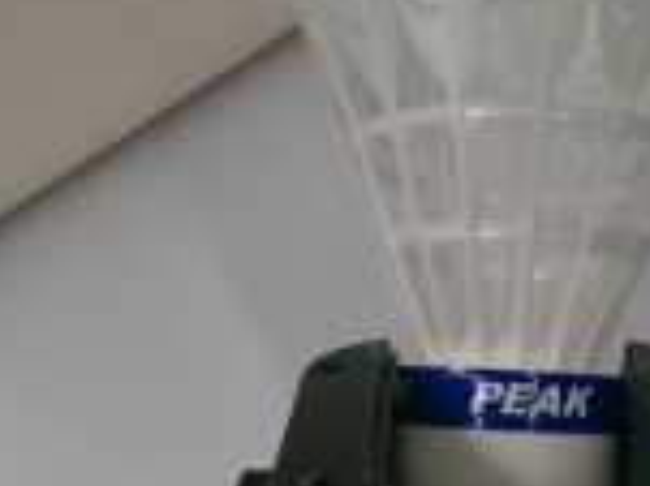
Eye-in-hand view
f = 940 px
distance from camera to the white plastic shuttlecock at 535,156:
7.3 cm.
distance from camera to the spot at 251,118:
22.3 cm.
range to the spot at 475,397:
7.8 cm.
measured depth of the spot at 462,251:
7.6 cm.
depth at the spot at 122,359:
20.3 cm.
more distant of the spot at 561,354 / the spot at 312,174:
The spot at 312,174.
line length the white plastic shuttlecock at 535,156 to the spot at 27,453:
15.7 cm.
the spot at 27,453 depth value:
19.9 cm.
